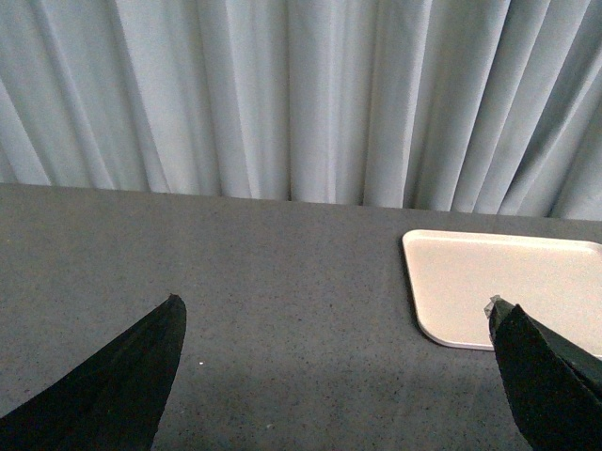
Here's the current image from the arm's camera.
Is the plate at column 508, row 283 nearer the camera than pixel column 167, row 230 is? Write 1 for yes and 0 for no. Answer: 1
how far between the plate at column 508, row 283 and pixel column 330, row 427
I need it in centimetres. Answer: About 32.7 cm, straight-line.
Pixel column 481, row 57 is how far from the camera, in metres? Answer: Around 0.514 m.
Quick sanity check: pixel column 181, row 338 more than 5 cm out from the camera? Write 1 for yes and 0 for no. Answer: 1
